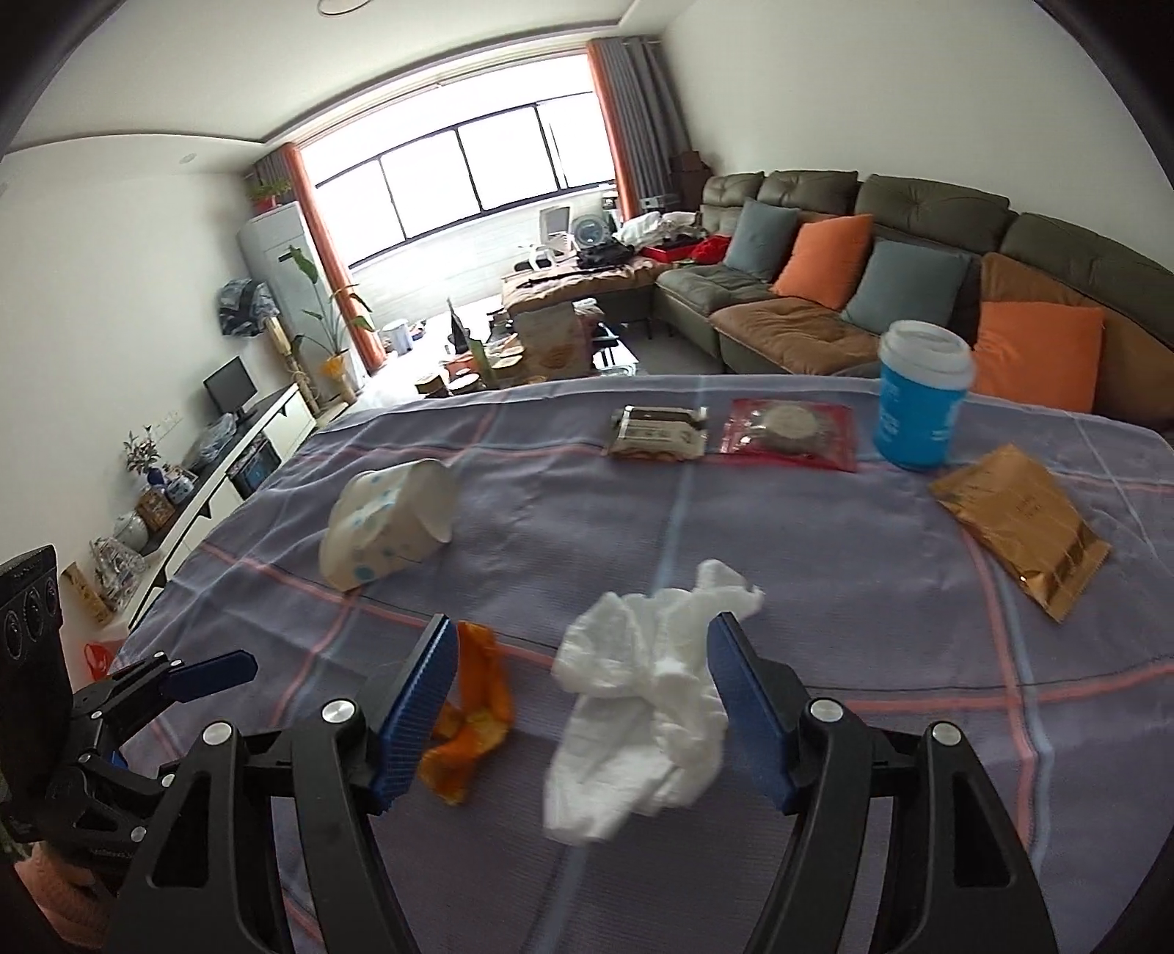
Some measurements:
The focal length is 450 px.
If the tissue slid steadily rightward across the picture while the paper cup stayed put, would their side-to-side gap shrink at first?
=> No
Suppose the red packet at (789, 434) is pushed on its left side, camera view. Does it slide toward the paper cup?
=> No
With a depth crop keeping only points farther than some threshold, which of the peel or the dark packet at (657, 434) could be kept while the other is removed?
=> The dark packet
Would a camera move just long enough to touch the dark packet at (657, 434) be too short to touch the peel?
=> No
Say someone nudges the white lid straight toward the middle of the picture. Would it slide left or right?
=> Left
Sliding the camera sideways to get the red packet at (789, 434) out of the shot quickest, which way should it move, left or right?
=> Left
